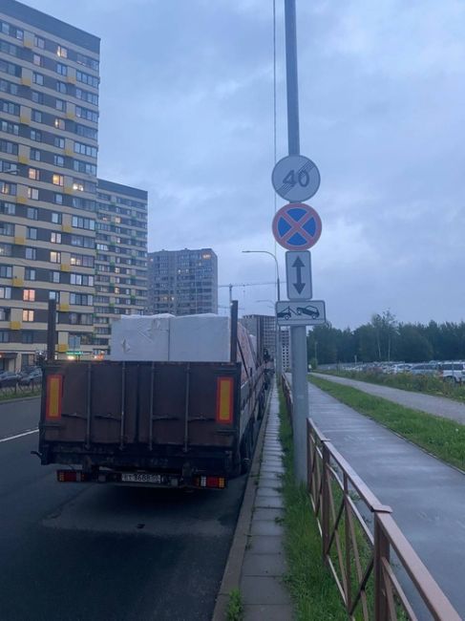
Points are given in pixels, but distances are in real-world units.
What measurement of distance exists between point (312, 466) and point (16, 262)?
5620cm

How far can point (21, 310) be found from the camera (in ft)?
185

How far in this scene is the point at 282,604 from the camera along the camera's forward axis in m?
3.92

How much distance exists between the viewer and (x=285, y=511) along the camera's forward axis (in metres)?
6.31

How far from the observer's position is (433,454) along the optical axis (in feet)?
32.1

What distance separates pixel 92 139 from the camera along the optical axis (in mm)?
65000

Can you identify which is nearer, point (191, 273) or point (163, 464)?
point (163, 464)

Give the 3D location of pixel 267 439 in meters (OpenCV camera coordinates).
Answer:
(0.85, 3.12, 12.61)

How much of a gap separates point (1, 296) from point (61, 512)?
53.2 metres

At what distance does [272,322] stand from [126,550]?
3242cm

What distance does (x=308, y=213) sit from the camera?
682cm

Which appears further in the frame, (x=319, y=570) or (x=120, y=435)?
(x=120, y=435)

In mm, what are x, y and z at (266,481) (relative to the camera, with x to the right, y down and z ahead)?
(542, 2685, 8234)

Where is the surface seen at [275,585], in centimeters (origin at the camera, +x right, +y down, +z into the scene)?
(35, 224, 427)

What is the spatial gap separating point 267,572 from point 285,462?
197 inches

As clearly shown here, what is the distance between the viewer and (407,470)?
27.9 feet

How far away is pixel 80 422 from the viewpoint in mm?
6281

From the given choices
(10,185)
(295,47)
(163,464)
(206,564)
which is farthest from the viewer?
(10,185)

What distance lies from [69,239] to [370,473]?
5876 centimetres

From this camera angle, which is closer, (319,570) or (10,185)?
(319,570)

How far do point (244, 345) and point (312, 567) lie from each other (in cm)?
634

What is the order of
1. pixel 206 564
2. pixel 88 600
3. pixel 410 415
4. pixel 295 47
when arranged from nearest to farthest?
pixel 88 600 < pixel 206 564 < pixel 295 47 < pixel 410 415

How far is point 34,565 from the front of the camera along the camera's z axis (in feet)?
16.2
